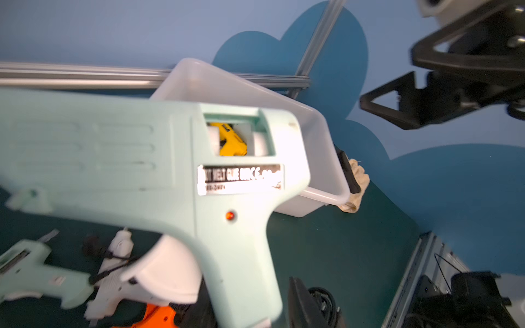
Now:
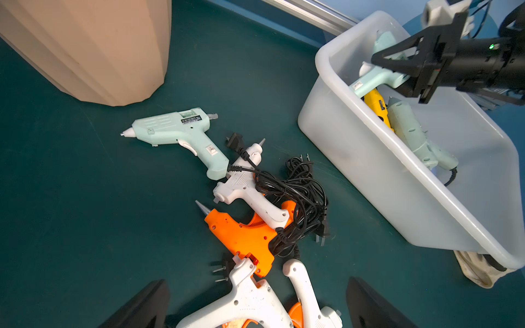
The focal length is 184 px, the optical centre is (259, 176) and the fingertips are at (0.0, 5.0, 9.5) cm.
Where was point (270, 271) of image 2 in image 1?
out of view
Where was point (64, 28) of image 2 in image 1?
out of view
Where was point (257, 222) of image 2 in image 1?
[151, 311]
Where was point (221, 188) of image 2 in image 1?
[92, 308]
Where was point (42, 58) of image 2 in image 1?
out of view
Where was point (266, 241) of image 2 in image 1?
[167, 321]
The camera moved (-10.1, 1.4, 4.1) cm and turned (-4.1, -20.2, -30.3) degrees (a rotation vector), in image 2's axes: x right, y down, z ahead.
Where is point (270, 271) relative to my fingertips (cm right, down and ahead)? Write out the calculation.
Same point in image 1: out of view, so can't triangulate
Depth ≈ 25.0 cm
Right of the camera ≈ 1.5 cm
Down from the camera ≈ 12.0 cm
Offset = (right, down, depth) − fingertips = (1.5, 12.0, 25.0) − (0.0, 5.0, 9.5) = (1.5, 7.0, 15.5) cm
Between the fingers? no
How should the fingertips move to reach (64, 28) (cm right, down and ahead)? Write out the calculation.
Same point in image 1: out of view, so can't triangulate
Depth ≈ 14.2 cm
Right of the camera ≈ -14.9 cm
Down from the camera ≈ -10.8 cm
Offset = (right, down, depth) − fingertips = (-14.9, -10.8, 14.2) − (0.0, 5.0, 9.5) = (-14.9, -15.8, 4.7) cm
Between the fingers? no
